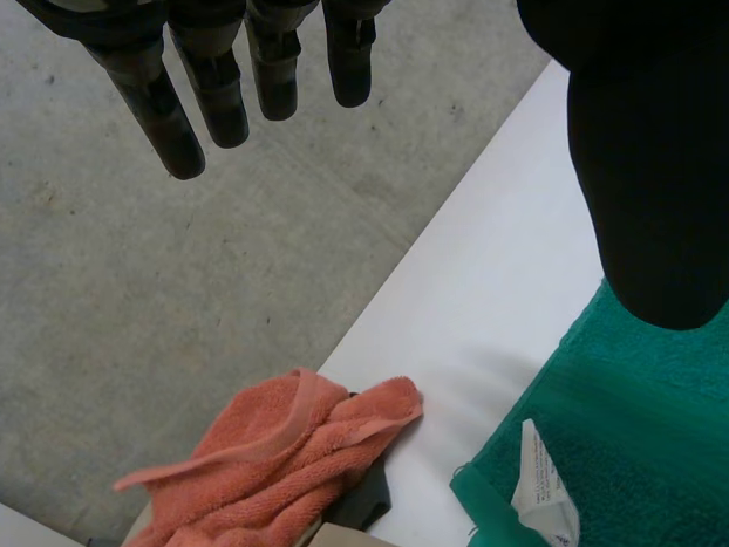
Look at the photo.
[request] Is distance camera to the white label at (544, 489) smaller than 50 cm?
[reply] Yes
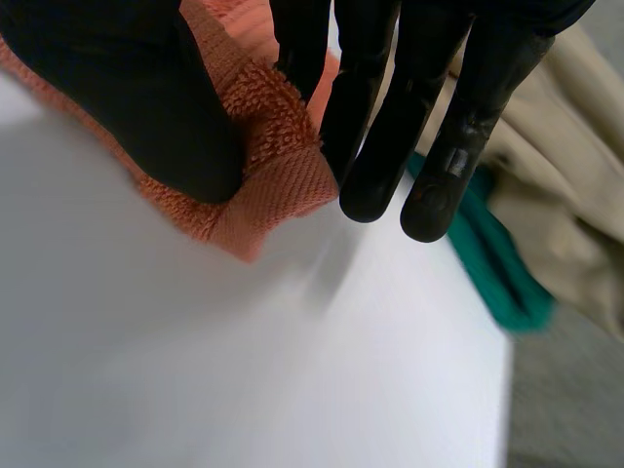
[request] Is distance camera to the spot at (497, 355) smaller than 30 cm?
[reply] Yes
